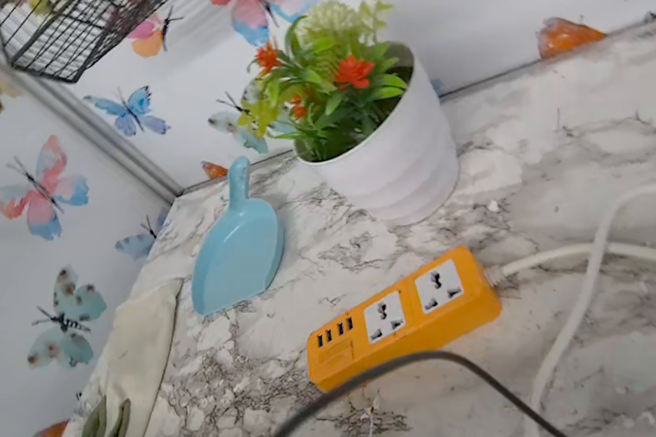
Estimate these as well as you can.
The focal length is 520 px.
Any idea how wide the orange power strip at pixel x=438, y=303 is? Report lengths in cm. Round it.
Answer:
Looks like 5 centimetres.
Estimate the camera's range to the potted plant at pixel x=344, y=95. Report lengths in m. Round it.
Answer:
Roughly 0.40 metres from the viewpoint.
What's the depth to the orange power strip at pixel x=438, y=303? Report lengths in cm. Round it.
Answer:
It's about 39 centimetres away.
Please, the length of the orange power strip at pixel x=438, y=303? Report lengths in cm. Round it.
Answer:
16 centimetres or so.
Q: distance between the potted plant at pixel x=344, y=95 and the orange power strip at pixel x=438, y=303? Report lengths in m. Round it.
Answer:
0.16 metres
